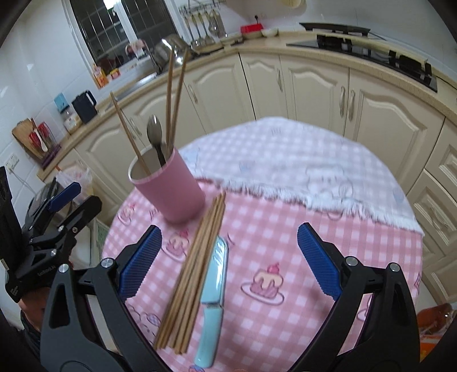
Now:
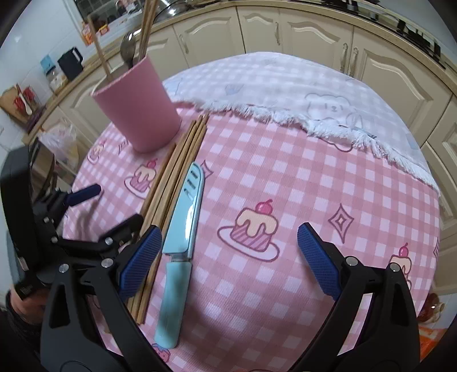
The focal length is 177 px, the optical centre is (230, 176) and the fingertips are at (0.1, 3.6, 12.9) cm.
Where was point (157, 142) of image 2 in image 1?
[187, 215]
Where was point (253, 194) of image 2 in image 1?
[265, 259]
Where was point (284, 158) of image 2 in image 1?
[288, 231]
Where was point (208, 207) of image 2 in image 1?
[232, 270]
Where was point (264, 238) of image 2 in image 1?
[273, 290]
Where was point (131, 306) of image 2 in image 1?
[175, 340]
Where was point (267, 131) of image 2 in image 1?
[275, 208]
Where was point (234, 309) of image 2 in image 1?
[254, 337]
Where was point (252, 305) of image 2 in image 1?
[266, 333]
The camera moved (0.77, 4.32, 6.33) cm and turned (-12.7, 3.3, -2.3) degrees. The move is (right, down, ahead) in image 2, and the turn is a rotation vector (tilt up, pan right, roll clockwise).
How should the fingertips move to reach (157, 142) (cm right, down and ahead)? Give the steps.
Match in image 1: (187, 215)
Lens distortion: too large to triangulate
Depth ≈ 20.8 cm
Right of the camera ≈ -9.2 cm
Down from the camera ≈ -4.2 cm
Offset = (right, down, depth) - fingertips = (-9.2, -4.2, 20.8) - (0.1, 3.6, 12.9) = (-9.3, -7.8, 7.9) cm
Between the fingers? no
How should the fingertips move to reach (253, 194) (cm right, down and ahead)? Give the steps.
Match in image 1: (265, 259)
Lens distortion: too large to triangulate
Depth ≈ 15.9 cm
Right of the camera = (x - centre x) × depth / focal length = (253 - 230) × 15.9 / 177 = 2.1 cm
Down from the camera = (y - centre y) × depth / focal length = (194 - 176) × 15.9 / 177 = 1.6 cm
Offset = (right, down, depth) - fingertips = (2.1, 1.6, 15.9) - (0.1, 3.6, 12.9) = (2.0, -2.0, 3.0) cm
Between the fingers? no
